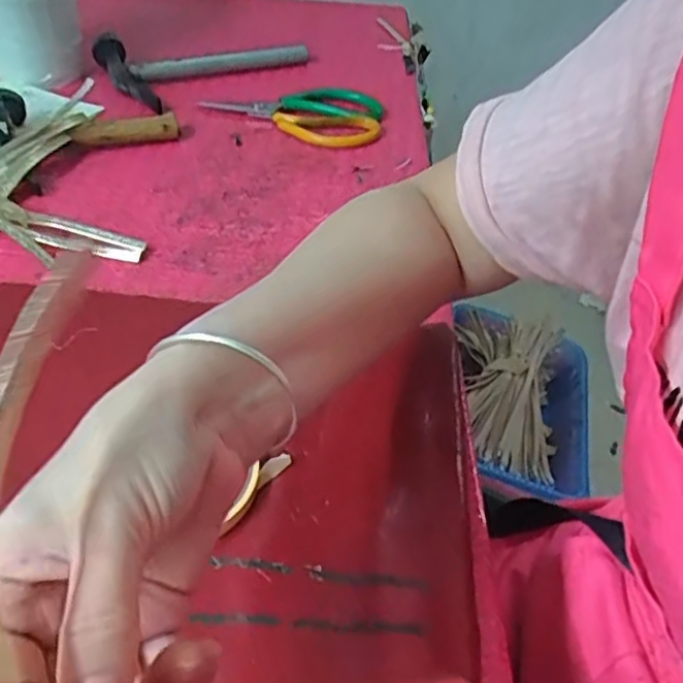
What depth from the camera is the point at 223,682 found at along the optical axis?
0.273 metres

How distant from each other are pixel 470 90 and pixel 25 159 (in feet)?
3.889

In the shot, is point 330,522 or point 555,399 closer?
point 330,522

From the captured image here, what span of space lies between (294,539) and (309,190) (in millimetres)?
340

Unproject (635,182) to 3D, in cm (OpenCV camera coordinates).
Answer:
(11.6, -6.3, 26.9)

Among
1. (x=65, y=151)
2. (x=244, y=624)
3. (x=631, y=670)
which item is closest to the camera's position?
(x=244, y=624)

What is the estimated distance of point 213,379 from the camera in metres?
0.224

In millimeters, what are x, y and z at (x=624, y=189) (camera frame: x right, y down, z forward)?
(113, -61, 272)

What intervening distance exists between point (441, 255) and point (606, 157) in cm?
9.7

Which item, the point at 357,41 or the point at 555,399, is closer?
the point at 357,41

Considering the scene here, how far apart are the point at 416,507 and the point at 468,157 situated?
0.174m

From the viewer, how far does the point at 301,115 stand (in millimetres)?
672

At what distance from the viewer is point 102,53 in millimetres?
716

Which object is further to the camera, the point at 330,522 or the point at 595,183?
the point at 330,522

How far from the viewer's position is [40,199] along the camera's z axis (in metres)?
0.551

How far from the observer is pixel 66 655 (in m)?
0.159

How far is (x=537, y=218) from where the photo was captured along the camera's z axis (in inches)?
11.88

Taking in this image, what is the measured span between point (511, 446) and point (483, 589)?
792 millimetres

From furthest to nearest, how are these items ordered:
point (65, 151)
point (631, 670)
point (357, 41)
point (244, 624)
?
point (357, 41)
point (65, 151)
point (631, 670)
point (244, 624)

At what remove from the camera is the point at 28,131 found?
1.958 ft

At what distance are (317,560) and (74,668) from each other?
0.579ft

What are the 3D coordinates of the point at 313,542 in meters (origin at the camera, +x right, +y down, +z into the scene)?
(-0.014, 0.098, 0.332)

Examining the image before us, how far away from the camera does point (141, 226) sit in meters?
0.535
